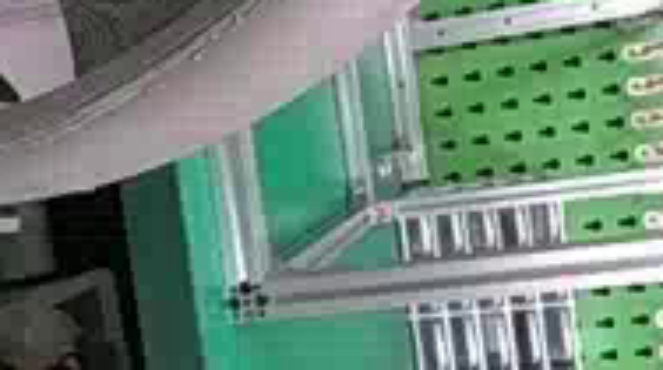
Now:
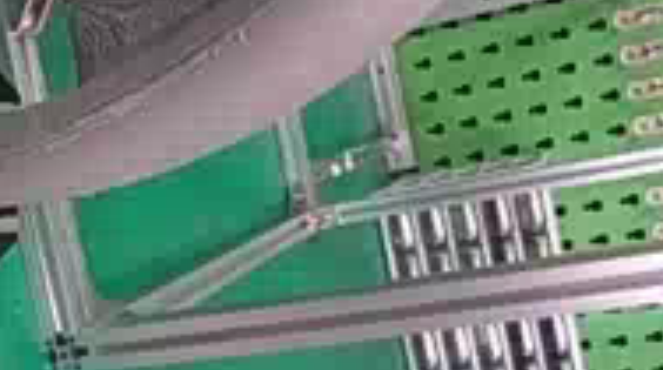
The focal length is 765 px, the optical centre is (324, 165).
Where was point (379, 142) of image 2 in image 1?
[396, 154]
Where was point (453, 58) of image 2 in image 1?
[469, 78]
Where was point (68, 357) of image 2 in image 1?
[251, 304]
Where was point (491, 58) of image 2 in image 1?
[506, 80]
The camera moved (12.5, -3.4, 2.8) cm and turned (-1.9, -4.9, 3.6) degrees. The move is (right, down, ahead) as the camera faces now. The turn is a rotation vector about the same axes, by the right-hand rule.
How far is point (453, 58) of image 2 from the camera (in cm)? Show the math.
In image 1: (469, 78)
Lens distortion: small
With the camera's turn undone = (469, 78) rotated by (1.9, 4.9, -3.6) degrees = (532, 39)
Parallax in x = 532 − 453 = 79 px
Pixels from centre = 532 − 324 = 208 px
Depth = (focal length × move right − pixels from centre × move ahead) / parallax = (765 × 12.5 − 208 × 2.8) / 79 = (9562.5 − 582.4) / 79 = 8980.1 / 79 = 113.7 cm
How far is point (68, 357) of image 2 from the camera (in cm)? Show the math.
In image 1: (251, 304)
Lens distortion: small
With the camera's turn undone = (251, 304) rotated by (1.9, 4.9, -3.6) degrees = (325, 280)
Parallax in x = 325 − 68 = 257 px
Pixels from centre = 325 − 324 = 1 px
Depth = (focal length × move right − pixels from centre × move ahead) / parallax = (765 × 12.5 − 1 × 2.8) / 257 = (9562.5 − 2.8) / 257 = 9559.7 / 257 = 37.2 cm
